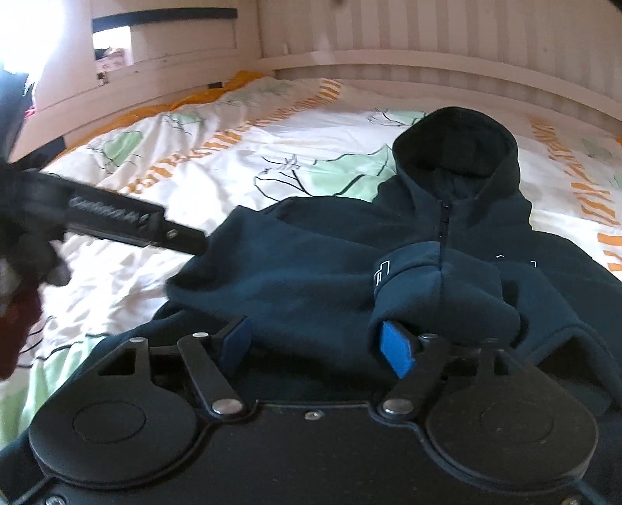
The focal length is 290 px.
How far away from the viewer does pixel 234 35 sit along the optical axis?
3.376 ft

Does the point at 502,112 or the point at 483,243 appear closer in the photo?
the point at 483,243

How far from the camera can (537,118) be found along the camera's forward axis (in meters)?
0.728

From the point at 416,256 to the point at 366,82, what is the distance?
1.150 m

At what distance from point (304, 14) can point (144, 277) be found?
1.360 meters

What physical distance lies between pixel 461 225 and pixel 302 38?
127.8cm

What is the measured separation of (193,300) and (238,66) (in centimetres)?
133.2

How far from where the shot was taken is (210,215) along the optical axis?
0.354 m

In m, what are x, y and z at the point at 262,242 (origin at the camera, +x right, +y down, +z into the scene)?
(-0.051, -0.013, 0.280)

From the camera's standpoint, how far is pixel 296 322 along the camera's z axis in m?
0.191

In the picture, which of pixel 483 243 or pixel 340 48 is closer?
pixel 483 243

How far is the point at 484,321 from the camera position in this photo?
0.137 meters

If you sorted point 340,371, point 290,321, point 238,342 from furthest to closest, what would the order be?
point 290,321 > point 340,371 > point 238,342

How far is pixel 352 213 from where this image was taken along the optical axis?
0.320 m

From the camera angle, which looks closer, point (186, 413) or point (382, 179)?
point (186, 413)

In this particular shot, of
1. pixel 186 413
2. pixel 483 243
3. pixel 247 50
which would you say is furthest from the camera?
pixel 247 50

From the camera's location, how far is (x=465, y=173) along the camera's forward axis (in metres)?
0.402

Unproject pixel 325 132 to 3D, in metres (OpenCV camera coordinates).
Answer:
(0.023, -0.277, 0.607)

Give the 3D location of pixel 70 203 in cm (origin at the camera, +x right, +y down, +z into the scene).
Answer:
(-9.9, -2.2, 8.5)

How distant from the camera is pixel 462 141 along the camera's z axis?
1.306 feet

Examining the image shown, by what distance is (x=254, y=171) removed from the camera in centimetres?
46.5

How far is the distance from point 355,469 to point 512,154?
421 millimetres

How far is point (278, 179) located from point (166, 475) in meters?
0.407
